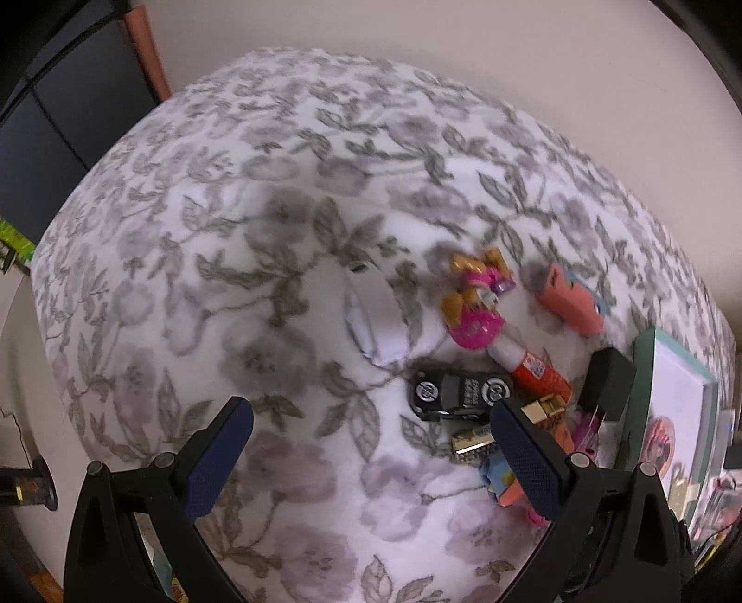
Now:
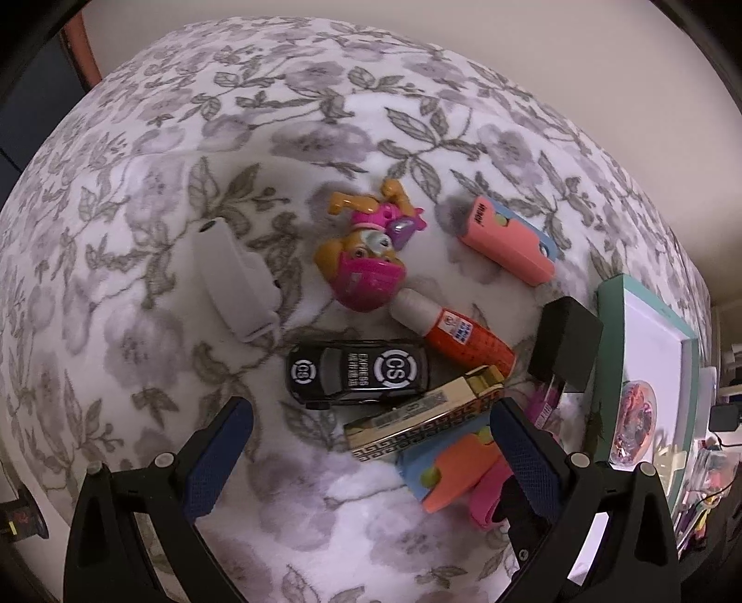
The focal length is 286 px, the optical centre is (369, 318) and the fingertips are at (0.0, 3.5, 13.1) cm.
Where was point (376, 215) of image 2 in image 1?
[484, 276]
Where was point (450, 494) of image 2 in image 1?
[517, 493]
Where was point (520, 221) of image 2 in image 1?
[580, 284]
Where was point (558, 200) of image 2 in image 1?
[609, 263]
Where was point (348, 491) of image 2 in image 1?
[441, 489]
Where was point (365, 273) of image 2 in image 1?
[480, 322]
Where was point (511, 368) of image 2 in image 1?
[568, 399]
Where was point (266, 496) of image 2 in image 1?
[374, 492]
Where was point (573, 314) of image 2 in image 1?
[614, 360]
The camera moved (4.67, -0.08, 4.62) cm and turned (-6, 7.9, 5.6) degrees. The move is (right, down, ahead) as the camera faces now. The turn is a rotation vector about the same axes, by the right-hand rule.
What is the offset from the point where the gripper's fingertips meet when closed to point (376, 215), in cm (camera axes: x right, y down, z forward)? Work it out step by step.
Match in image 1: (484, 276)
Lens distortion: too large to triangulate
Depth by eye ≈ 14.5 cm
Right of the camera ≈ 0.3 cm
Down from the camera ≈ -5.5 cm
From the fingertips = (right, down, depth) - fingertips = (0.3, -5.5, 14.5) - (0.0, 3.5, 13.1) = (0.3, -9.0, 1.4) cm
Between the fingers? no
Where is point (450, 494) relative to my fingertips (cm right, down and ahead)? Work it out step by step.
Match in image 1: (517, 493)
Lens distortion: too large to triangulate
Depth by eye ≈ 12.3 cm
Right of the camera ≈ 4.2 cm
Down from the camera ≈ 9.0 cm
From the fingertips = (right, down, depth) - fingertips = (4.2, 9.0, 12.3) - (0.0, 3.5, 13.1) = (4.2, 5.5, -0.8) cm
Between the fingers? no
